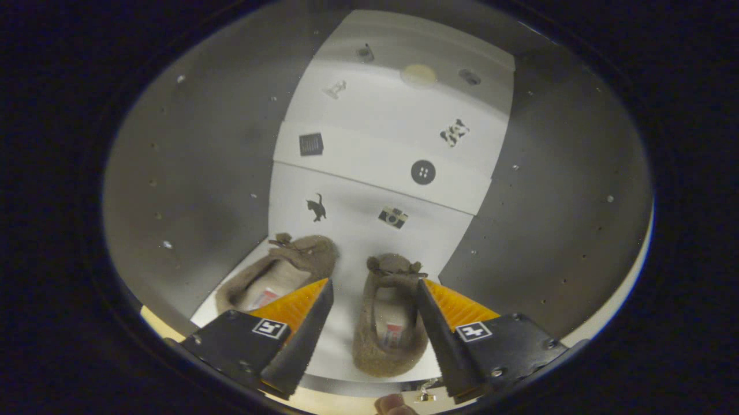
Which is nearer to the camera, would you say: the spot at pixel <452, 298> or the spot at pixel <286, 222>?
The spot at pixel <452, 298>
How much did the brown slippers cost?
The photo can't tell me that.
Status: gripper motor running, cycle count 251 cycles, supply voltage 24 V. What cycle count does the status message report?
The status message reports a cycle count of 251 cycles.
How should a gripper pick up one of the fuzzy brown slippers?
It should grip the slipper gently by its soft edge so that the fabric isn't crushed or torn.
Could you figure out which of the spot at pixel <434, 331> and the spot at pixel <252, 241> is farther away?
The spot at pixel <252, 241>
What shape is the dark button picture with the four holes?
The button picture is round.
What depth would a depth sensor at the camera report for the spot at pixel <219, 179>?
14.5 centimeters
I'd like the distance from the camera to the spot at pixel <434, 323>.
8.9 centimeters
